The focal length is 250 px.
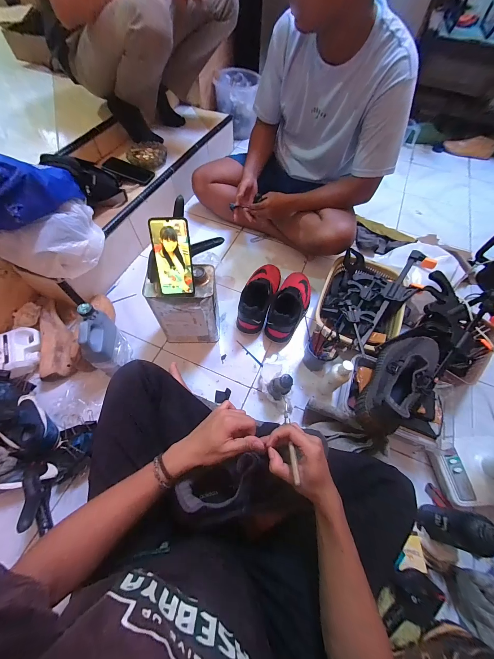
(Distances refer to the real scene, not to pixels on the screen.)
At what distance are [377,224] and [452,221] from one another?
327 millimetres

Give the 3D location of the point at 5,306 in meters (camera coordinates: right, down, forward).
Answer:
(-0.711, -0.069, 0.744)

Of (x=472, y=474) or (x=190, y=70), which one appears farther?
(x=190, y=70)

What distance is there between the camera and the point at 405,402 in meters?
0.547

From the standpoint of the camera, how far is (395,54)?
1.885 feet

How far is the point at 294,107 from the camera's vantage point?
0.771 metres

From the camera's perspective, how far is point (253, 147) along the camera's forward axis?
2.853ft

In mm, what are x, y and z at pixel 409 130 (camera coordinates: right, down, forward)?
(849, -1044, 1323)

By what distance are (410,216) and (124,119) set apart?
130.1 cm

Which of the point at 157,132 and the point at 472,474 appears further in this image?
the point at 157,132

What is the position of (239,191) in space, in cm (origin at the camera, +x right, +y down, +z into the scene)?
(-2.5, -44.6, 81.9)

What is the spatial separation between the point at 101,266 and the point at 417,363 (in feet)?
3.079

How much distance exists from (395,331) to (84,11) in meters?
1.246

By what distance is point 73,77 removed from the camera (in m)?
0.924

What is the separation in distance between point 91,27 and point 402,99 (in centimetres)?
88.9

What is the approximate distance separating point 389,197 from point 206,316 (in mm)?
1059

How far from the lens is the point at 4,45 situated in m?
1.239

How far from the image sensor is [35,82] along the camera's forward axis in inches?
47.69

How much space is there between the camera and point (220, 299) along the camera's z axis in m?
0.858

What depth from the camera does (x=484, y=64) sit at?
4.393 ft

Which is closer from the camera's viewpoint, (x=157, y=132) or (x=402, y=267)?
(x=402, y=267)

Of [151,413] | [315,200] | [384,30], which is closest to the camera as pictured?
[151,413]

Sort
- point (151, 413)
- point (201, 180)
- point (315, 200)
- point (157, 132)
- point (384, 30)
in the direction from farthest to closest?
point (157, 132)
point (201, 180)
point (315, 200)
point (384, 30)
point (151, 413)
